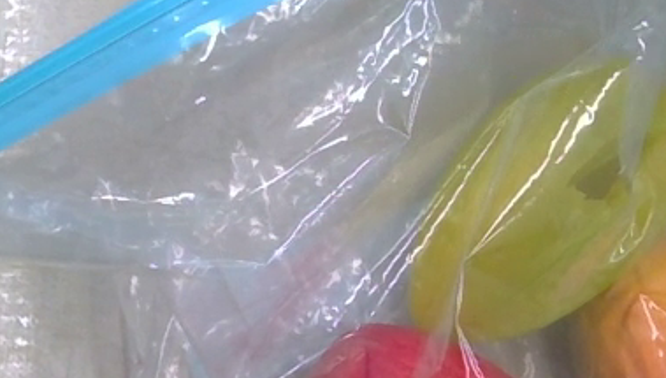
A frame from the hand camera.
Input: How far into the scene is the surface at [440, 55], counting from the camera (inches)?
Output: 7
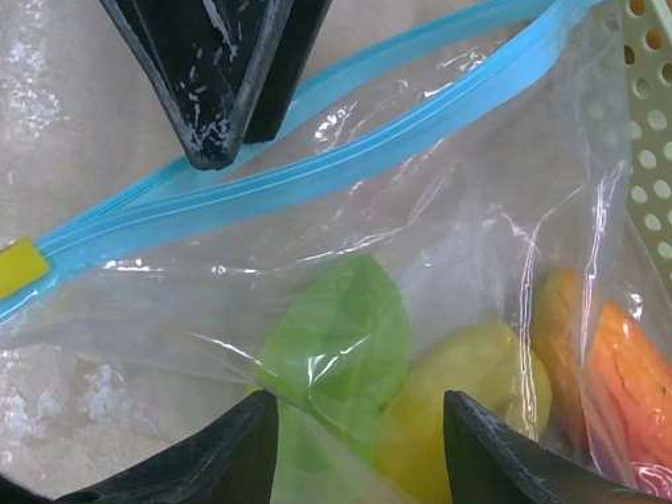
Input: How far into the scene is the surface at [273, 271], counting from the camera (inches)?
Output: 10
